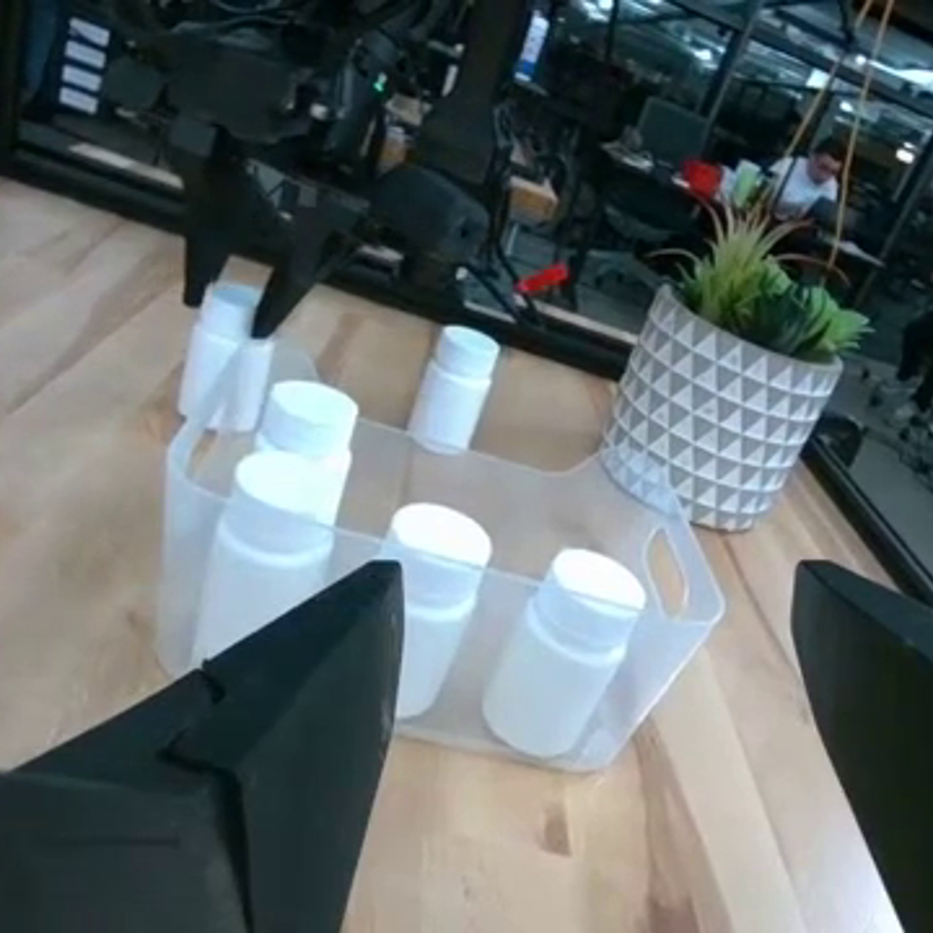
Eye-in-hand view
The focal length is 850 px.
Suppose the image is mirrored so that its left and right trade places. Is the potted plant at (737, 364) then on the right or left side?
left

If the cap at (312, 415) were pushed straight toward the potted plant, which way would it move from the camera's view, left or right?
right

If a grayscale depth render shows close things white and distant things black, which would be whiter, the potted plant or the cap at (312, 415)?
the cap

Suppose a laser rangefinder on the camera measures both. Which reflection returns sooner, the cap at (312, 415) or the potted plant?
the cap

